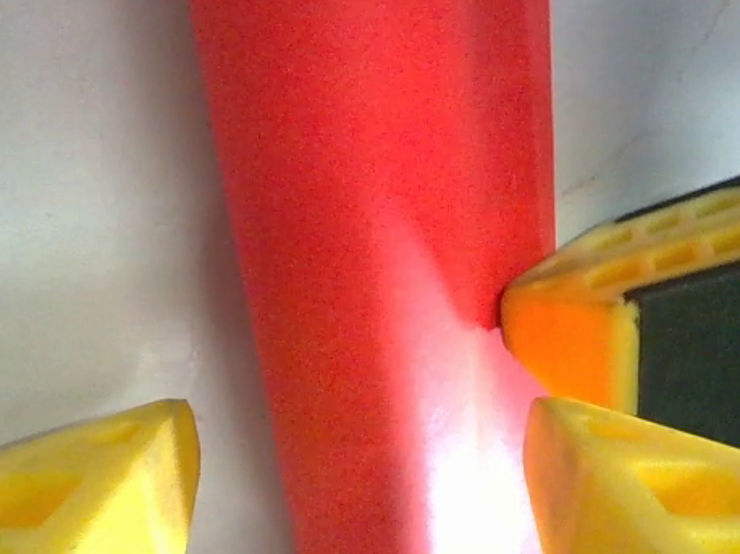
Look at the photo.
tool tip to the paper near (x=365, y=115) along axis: 3 centimetres
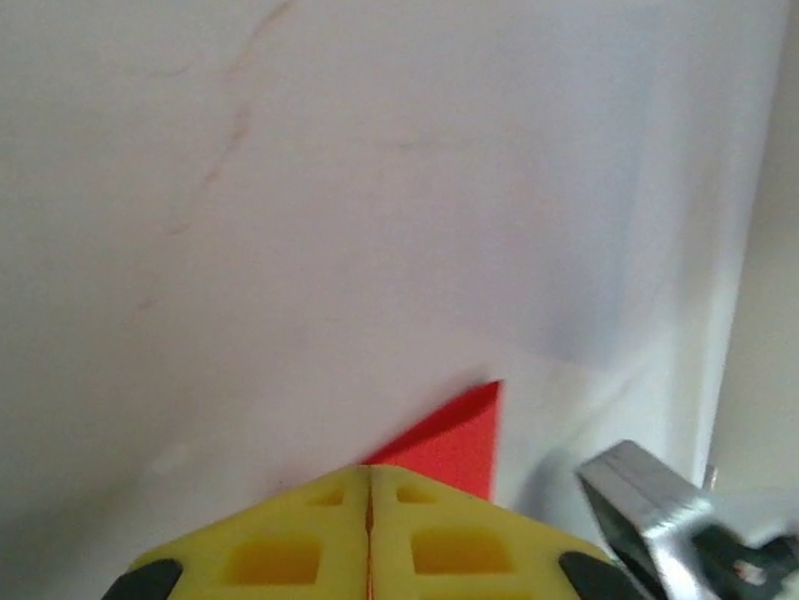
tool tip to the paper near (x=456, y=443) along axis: 6 centimetres
